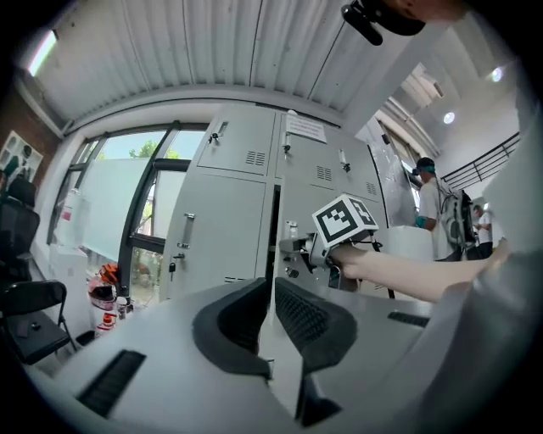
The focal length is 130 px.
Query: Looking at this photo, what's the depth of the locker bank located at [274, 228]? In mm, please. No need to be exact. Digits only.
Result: 408
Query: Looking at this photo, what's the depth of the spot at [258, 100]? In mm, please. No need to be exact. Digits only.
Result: 1158
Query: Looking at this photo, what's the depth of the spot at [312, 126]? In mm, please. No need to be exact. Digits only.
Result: 581
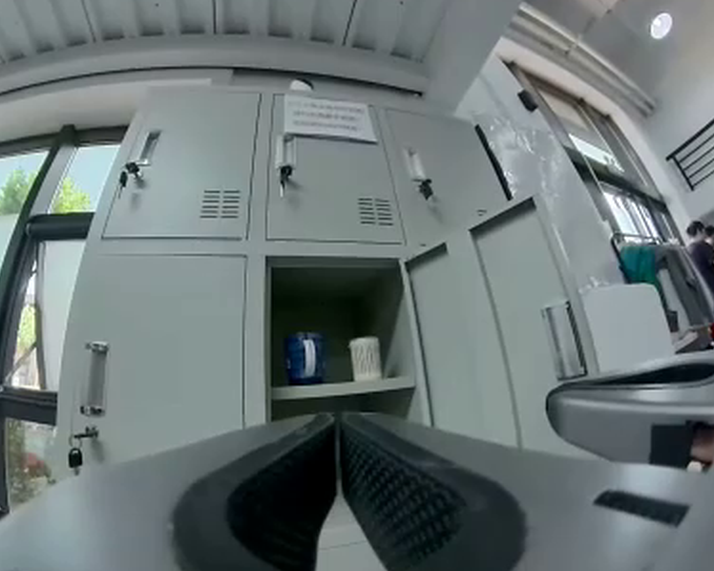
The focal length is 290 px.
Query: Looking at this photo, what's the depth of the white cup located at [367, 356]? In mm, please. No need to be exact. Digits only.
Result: 513
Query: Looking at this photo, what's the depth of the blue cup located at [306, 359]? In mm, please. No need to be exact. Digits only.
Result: 481
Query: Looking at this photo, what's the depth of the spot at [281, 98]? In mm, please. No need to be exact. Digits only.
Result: 605
